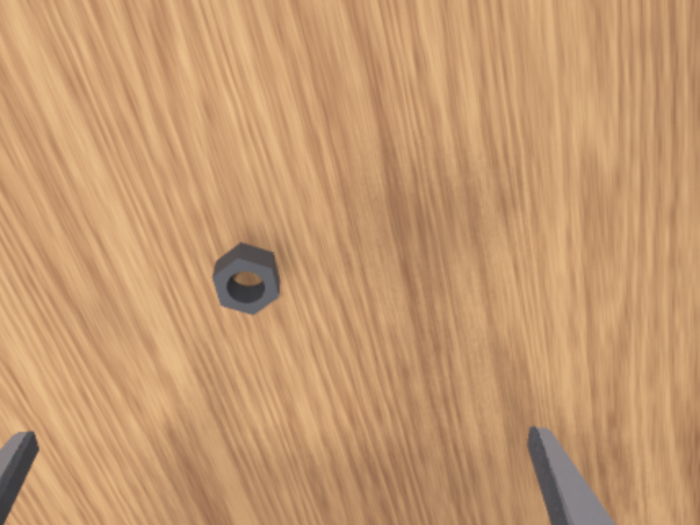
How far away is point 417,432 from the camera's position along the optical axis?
0.285 m

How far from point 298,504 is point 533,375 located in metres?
0.110

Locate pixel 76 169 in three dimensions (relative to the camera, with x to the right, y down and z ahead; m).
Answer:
(-0.083, -0.028, 0.222)

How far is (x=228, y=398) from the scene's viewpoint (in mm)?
273

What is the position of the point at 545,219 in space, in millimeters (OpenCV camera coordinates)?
(62, -14, 237)

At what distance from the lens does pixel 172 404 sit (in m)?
0.274

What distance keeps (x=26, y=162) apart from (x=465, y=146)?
0.132 meters

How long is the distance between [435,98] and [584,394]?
13.1cm

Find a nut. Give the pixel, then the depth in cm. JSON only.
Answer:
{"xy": [241, 291], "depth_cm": 24.3}

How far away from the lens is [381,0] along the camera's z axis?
0.653 ft

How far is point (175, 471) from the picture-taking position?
0.292 meters

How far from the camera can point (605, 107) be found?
8.58 inches

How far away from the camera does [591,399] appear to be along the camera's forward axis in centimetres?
27.9

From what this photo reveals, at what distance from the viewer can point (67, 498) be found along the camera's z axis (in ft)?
0.978
